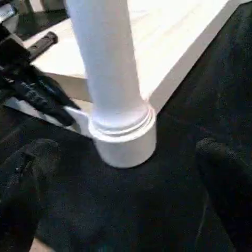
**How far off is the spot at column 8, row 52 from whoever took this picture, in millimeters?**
around 217 millimeters

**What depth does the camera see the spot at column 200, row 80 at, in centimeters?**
around 30.1 centimeters

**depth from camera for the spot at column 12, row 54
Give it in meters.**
around 0.219 meters

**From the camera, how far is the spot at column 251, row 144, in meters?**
around 0.208 meters

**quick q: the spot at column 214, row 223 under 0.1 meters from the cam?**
no

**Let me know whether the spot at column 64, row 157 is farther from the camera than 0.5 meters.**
no

